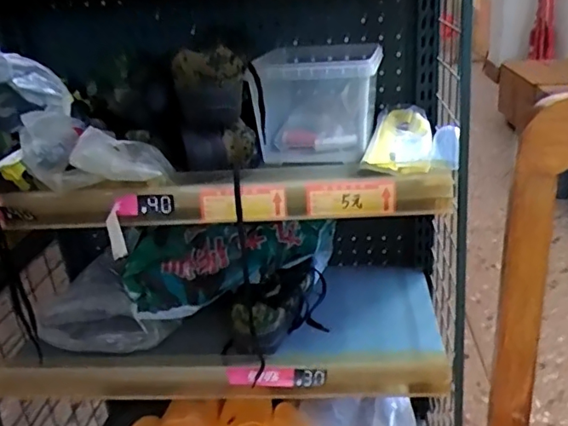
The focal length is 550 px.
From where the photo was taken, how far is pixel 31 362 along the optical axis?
72.9 centimetres

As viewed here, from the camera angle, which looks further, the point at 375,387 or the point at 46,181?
the point at 375,387

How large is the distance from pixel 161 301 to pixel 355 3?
51.2 cm

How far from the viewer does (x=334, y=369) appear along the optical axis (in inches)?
27.07

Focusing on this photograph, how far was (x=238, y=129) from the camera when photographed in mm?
631

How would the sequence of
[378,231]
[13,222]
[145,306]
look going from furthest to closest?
1. [378,231]
2. [145,306]
3. [13,222]

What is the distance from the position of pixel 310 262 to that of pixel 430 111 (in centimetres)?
29.4

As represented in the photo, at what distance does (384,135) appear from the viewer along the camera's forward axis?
70.1 centimetres

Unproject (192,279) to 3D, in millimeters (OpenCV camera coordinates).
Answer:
(-135, 98, 812)

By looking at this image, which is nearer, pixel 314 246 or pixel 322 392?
pixel 322 392

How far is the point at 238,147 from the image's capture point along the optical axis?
63.9 centimetres

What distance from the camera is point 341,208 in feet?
1.96

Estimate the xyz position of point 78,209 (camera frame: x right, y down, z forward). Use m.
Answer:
(-0.241, -0.005, 0.652)

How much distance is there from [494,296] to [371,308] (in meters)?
0.94

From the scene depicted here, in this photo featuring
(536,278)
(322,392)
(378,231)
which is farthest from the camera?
(378,231)

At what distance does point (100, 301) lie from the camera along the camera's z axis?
2.817ft

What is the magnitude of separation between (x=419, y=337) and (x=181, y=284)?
344mm

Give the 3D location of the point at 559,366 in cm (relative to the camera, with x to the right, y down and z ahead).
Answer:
(66.6, 37.2, 131.3)

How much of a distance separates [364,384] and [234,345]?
185 millimetres

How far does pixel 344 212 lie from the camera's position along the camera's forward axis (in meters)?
0.60

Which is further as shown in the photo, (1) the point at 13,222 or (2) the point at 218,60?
(1) the point at 13,222

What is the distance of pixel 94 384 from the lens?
73.3 centimetres

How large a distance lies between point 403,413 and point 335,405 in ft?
0.37
